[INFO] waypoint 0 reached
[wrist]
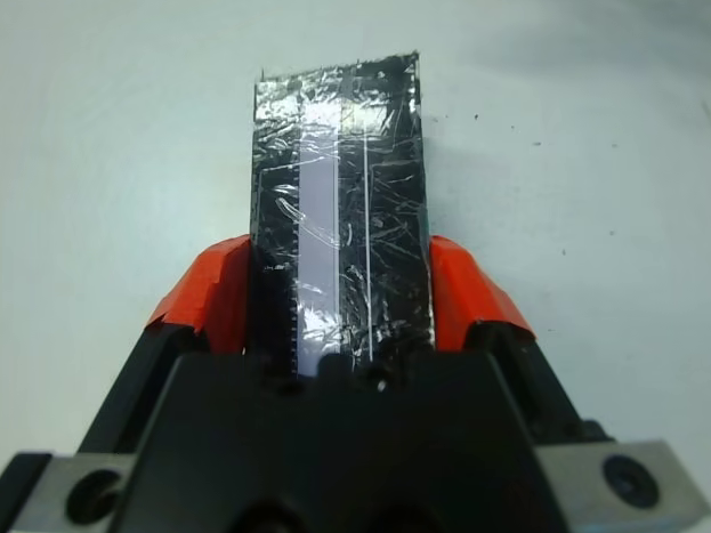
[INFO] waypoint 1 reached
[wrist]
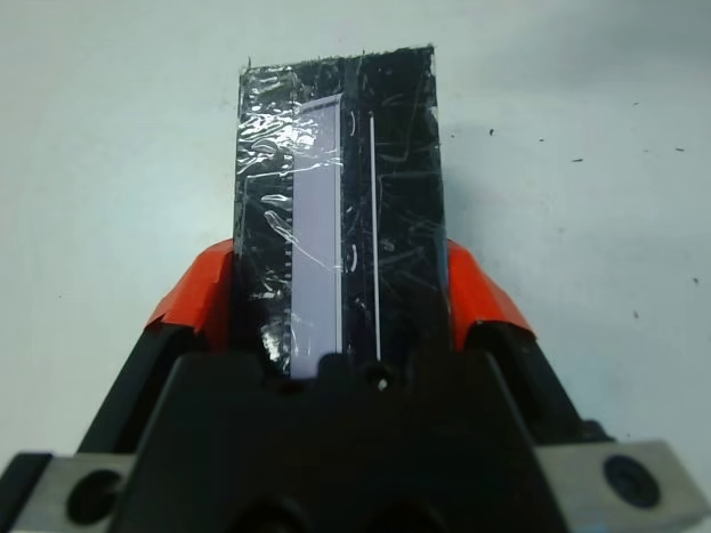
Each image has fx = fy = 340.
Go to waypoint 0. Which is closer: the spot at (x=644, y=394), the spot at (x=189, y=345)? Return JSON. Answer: {"value": "spot at (x=189, y=345)"}
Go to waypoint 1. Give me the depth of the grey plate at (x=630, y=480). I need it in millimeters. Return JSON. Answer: {"value_mm": 48}
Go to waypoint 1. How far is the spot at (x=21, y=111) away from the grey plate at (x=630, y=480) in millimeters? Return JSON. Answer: {"value_mm": 311}
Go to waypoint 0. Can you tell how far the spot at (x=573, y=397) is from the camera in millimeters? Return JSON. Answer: {"value_mm": 121}
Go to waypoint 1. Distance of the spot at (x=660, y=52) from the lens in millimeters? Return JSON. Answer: {"value_mm": 169}
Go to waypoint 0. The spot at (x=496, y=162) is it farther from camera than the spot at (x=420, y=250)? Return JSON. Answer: {"value": true}
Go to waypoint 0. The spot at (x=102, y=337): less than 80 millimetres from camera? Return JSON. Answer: {"value": false}
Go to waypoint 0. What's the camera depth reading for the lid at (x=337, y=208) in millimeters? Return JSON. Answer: {"value_mm": 112}
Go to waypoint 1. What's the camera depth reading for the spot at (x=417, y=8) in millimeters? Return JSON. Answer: {"value_mm": 189}
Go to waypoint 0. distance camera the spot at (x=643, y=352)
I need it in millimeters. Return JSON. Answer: {"value_mm": 128}
